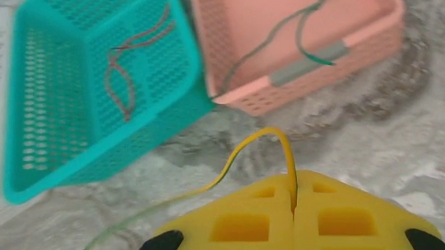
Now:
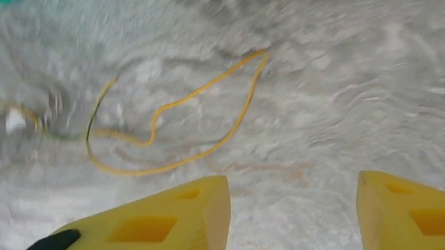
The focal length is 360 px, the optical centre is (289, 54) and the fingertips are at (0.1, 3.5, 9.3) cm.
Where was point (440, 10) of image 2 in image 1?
[367, 165]
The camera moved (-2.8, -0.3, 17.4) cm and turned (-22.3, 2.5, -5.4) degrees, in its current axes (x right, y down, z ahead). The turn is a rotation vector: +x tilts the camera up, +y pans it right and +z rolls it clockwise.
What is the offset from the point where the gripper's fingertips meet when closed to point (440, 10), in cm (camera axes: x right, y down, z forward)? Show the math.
Same point in image 1: (367, 165)
Lens distortion: small
Without the rotation = (367, 165) rotated by (22.3, -2.5, 5.4) degrees = (344, 27)
Parallax in x = 344 - 440 = -96 px
Pixels from centre = 344 - 289 = 55 px
Depth = (focal length × move right - pixels from centre × move ahead) / parallax = (360 × (-2.8) - 55 × 17.4) / (-96) = (-1008 - 957) / (-96) = -1965 / (-96) = 20.5 cm
Right of the camera = (x - centre x) × depth / focal length = (440 - 289) × 20.5 / 360 = 8.6 cm
Down from the camera = (y - centre y) × depth / focal length = (10 - 54) × 20.5 / 360 = -2.5 cm
Offset = (right, down, depth) - fingertips = (8.6, -2.5, 20.5) - (0.1, 3.5, 9.3) = (8.5, -6.0, 11.2) cm
Between the fingers? no
